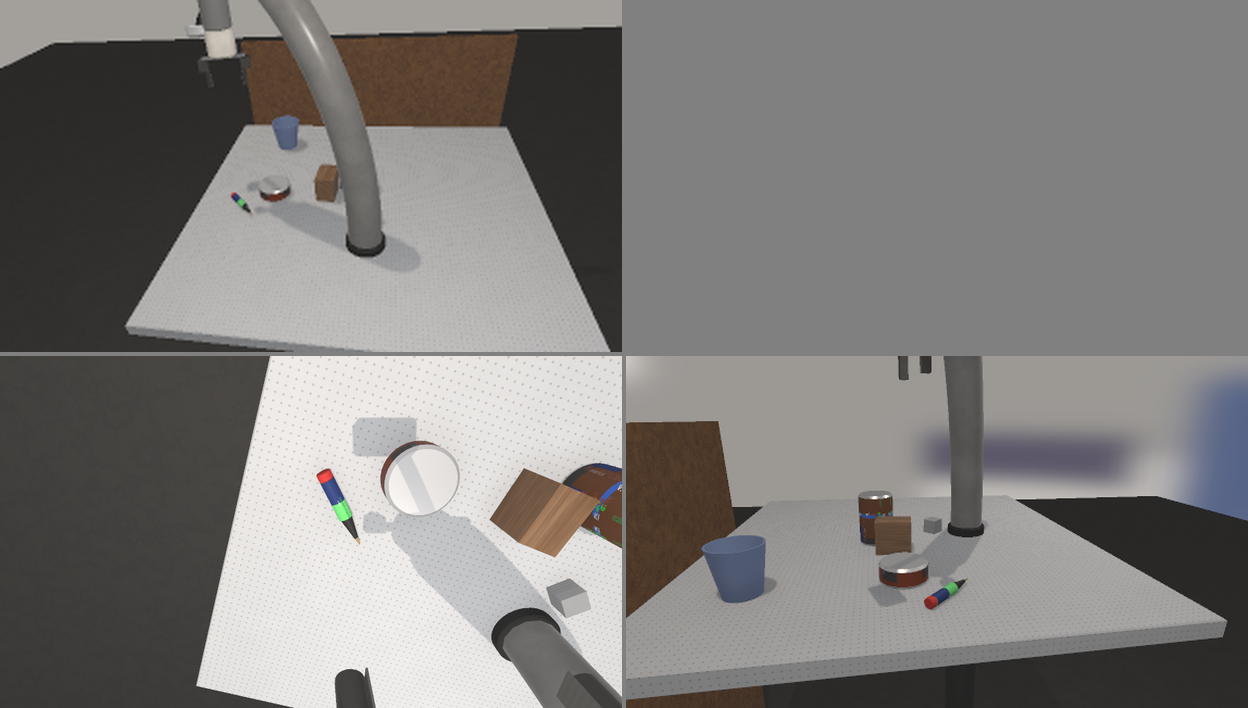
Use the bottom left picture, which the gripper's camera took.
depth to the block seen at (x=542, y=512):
355 mm
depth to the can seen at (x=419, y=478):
376 mm
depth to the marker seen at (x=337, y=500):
405 mm
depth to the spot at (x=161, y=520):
1406 mm
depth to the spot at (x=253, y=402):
1214 mm
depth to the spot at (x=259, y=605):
492 mm
